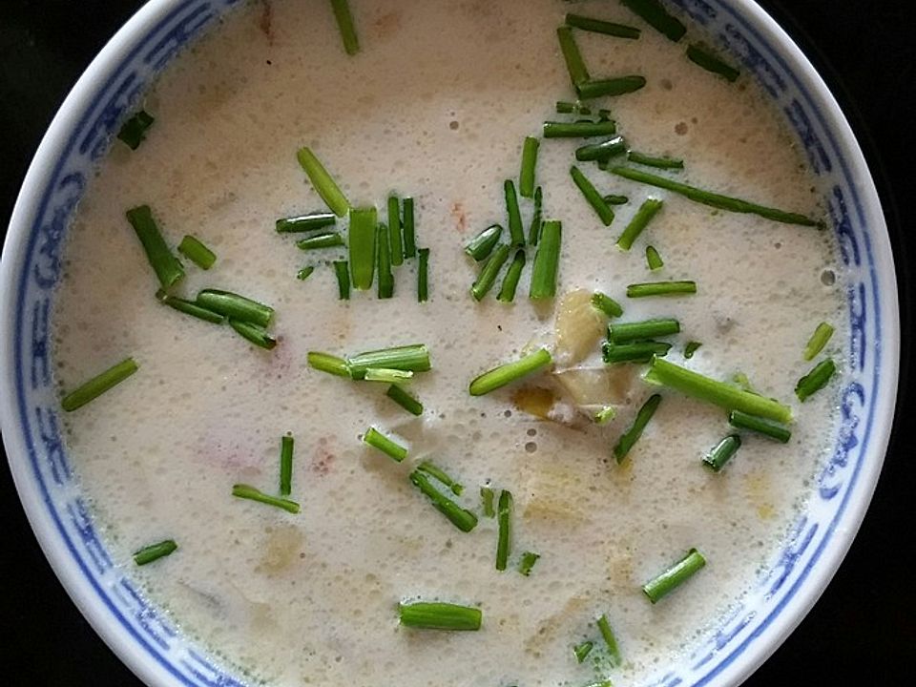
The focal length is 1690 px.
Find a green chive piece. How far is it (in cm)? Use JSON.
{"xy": [712, 197], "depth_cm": 28.5}
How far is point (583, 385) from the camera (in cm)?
28.5
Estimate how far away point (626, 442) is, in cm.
28.7
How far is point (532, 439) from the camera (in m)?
0.287
